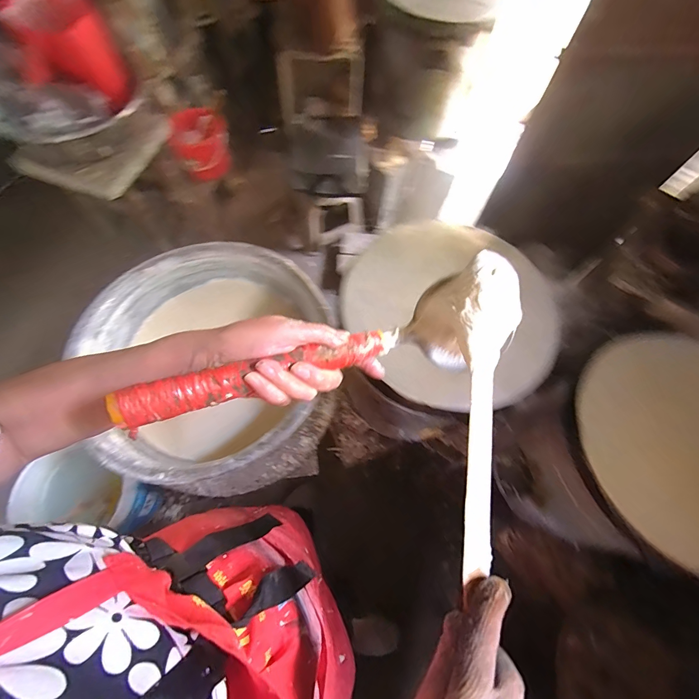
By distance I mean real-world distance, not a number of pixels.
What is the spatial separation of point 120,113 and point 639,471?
63.52 inches

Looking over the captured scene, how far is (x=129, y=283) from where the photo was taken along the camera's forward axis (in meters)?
0.817

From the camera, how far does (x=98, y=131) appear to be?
1.046 metres

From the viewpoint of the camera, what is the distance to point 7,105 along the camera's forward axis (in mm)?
909

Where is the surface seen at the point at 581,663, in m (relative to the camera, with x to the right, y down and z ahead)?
(0.476, 0.643, 0.709)

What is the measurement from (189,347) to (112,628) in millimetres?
191

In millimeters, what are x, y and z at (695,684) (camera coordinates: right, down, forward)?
(508, 492, 509)

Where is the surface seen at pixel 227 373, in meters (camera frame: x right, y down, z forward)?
(-0.097, 0.019, 0.277)

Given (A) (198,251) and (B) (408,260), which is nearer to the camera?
(B) (408,260)

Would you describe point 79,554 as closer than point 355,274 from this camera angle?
Yes

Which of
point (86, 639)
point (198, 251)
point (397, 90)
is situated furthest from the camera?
point (397, 90)

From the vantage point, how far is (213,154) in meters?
1.480

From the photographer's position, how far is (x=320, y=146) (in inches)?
47.36

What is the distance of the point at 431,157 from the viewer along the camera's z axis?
153.9cm

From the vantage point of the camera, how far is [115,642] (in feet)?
0.658

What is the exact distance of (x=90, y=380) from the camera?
299mm

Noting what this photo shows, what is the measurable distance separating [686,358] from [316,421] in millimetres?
763

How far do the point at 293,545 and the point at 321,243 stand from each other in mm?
1436

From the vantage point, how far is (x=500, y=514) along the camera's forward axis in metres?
0.953

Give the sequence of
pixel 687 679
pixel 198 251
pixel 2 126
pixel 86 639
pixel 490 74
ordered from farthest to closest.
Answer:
pixel 490 74
pixel 2 126
pixel 198 251
pixel 687 679
pixel 86 639

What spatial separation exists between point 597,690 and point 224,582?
785mm

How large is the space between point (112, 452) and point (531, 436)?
85.4 cm

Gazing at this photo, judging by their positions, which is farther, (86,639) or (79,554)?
(79,554)
